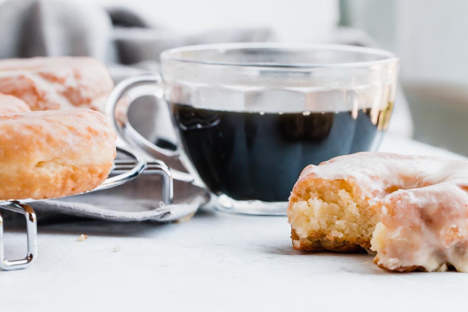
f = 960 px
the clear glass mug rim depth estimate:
434 mm
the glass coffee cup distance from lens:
375 mm
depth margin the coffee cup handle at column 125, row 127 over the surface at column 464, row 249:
93 mm
